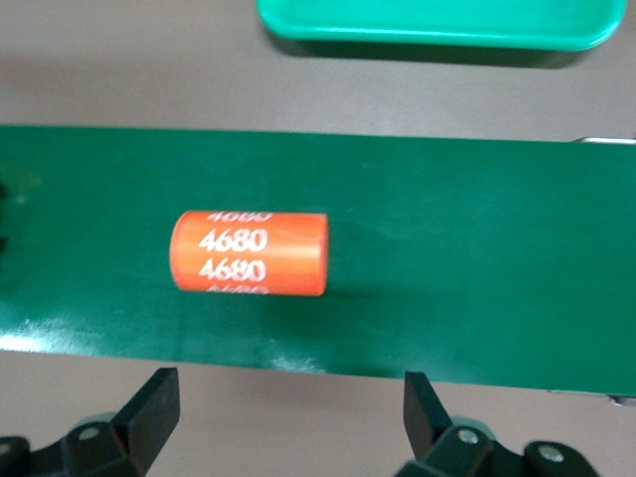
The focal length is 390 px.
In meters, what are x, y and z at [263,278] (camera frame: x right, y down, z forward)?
(-0.015, 0.010, 0.099)

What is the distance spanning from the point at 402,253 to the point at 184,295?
14.0 centimetres

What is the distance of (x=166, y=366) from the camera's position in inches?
12.78

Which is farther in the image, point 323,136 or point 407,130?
point 407,130

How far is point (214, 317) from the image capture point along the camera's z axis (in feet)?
0.80

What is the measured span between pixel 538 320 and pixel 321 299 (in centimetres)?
13.1

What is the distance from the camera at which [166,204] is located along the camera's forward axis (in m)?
0.24

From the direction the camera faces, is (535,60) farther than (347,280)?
Yes

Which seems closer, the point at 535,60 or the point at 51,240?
the point at 51,240

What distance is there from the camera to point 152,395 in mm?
127

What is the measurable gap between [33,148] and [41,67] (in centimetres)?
12.0

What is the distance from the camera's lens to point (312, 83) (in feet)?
0.98

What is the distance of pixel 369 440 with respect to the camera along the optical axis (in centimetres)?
31.5

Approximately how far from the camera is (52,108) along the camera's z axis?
0.32 metres

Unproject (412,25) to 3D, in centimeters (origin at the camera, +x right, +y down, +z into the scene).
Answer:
(6.8, -15.9, 28.2)

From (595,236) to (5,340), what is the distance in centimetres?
38.0

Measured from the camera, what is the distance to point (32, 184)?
247 mm

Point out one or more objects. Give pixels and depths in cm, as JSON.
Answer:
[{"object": "orange cylinder", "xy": [249, 254], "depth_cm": 9.7}]
